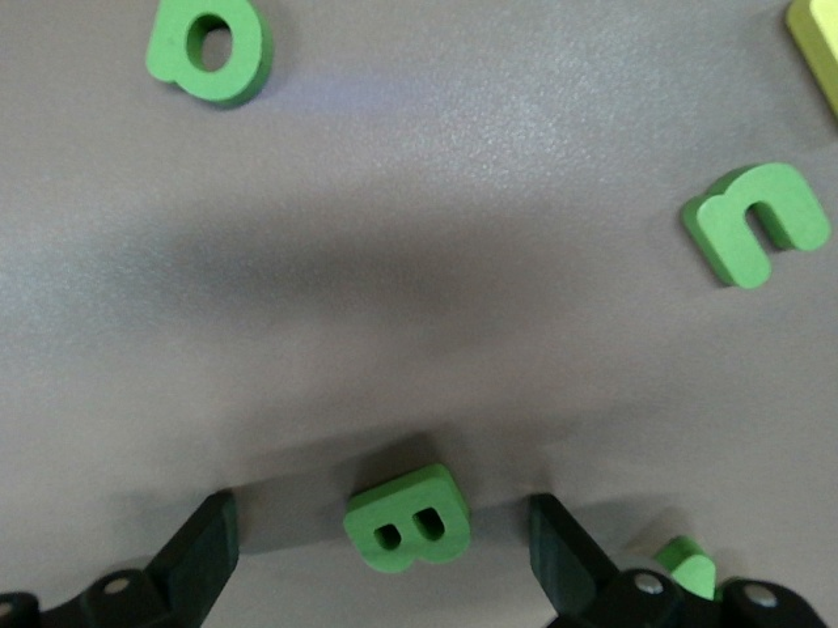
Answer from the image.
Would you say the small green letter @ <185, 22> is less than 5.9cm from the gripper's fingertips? No
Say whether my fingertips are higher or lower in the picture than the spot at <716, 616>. Higher
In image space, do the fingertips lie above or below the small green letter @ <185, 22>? Below
